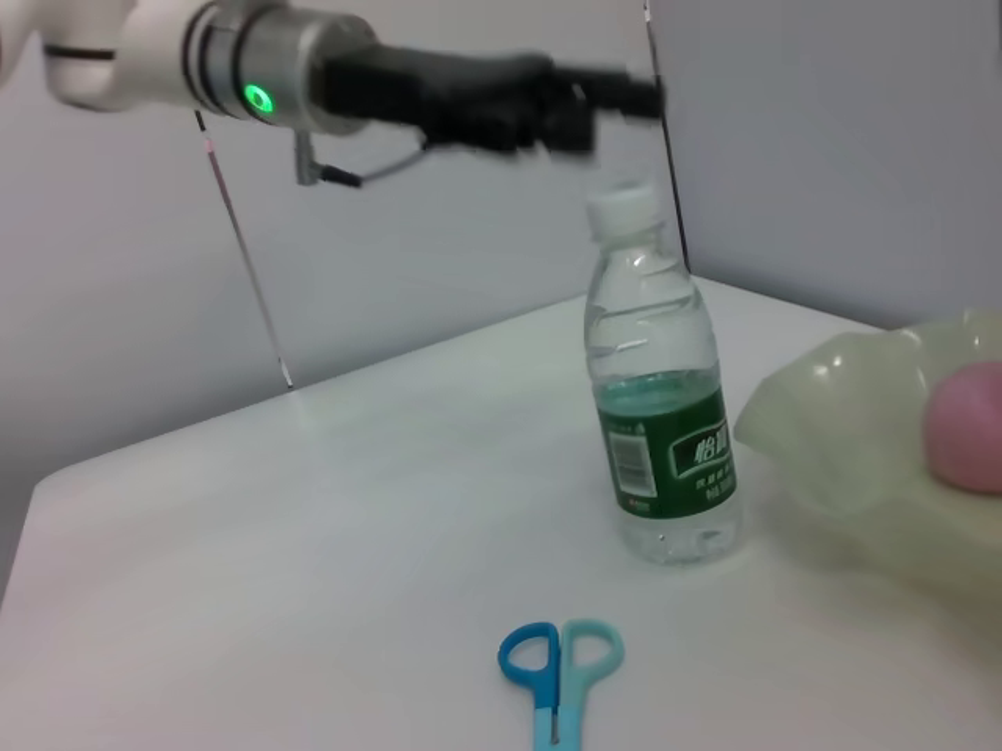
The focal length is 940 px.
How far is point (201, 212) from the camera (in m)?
0.795
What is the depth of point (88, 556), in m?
0.614
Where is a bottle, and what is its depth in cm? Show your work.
Position in the image: (648, 329)
Edge pixels: (623, 186), (686, 563)
Apparent span = sqrt((686 - 623)**2 + (563 - 186)**2) = 382 px
Real span ~ 17.8 cm
Distance from the camera = focal length * real span / apparent span = 940 * 17.8 / 382 = 43.8 cm
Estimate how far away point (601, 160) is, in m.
0.889
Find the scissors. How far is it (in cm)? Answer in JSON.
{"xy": [558, 687], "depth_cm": 38.7}
